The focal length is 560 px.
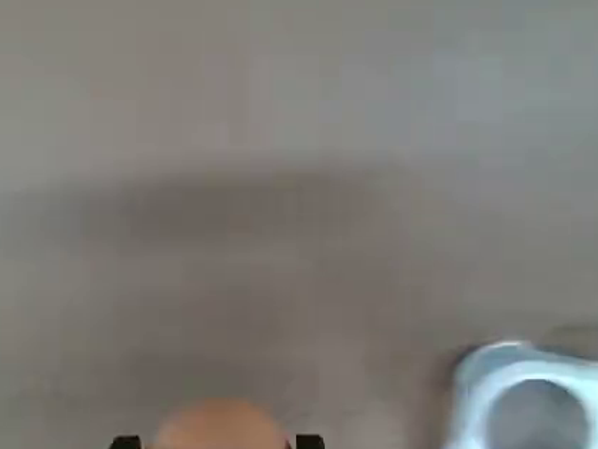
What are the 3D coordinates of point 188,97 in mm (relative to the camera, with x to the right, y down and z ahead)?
(-48, -54, 238)

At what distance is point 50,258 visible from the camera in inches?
9.87

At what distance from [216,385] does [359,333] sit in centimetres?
7.0

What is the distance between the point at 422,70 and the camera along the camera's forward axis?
0.753 ft

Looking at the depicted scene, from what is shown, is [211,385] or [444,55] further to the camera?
[211,385]

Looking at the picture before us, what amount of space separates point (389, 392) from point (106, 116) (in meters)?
0.17

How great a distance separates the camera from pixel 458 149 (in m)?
0.23

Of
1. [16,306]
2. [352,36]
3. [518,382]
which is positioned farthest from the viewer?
[16,306]

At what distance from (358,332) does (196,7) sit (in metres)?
0.15

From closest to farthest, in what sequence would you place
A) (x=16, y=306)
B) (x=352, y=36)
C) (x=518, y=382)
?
(x=518, y=382) → (x=352, y=36) → (x=16, y=306)

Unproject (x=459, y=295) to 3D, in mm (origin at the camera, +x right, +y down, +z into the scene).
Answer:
(67, 30, 237)

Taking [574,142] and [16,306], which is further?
[16,306]

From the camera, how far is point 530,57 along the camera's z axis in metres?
0.23

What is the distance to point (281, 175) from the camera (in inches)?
9.38

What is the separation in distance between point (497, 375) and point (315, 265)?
0.08 m

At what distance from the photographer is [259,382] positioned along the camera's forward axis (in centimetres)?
24.8

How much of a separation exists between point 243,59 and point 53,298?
140 millimetres

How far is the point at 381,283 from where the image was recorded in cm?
23.9

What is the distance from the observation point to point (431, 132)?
231mm

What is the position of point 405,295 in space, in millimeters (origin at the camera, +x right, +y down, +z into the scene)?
(45, 30, 239)

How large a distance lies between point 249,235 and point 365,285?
0.178 ft

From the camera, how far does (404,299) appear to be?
0.783 ft
